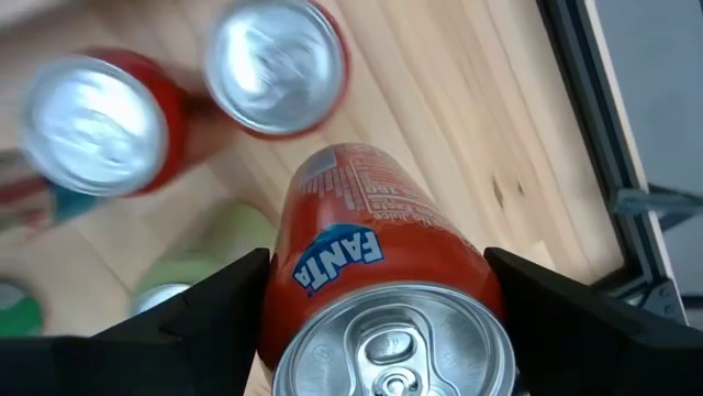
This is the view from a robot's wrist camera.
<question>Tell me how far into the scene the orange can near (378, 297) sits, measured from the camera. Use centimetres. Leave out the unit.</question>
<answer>7.0</answer>
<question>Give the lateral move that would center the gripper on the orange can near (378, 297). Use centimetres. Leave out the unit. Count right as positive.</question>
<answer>-0.5</answer>
